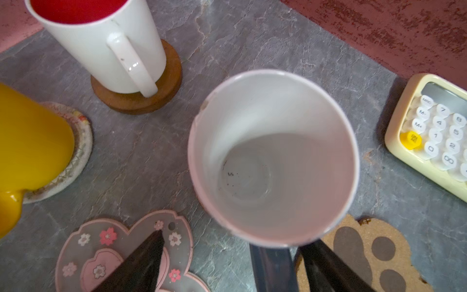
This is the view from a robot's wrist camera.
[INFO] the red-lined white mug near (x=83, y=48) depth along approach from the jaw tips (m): 0.09
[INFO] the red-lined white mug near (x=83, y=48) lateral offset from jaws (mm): 118 left
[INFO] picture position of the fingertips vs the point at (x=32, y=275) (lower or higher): higher
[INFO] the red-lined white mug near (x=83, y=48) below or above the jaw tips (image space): above
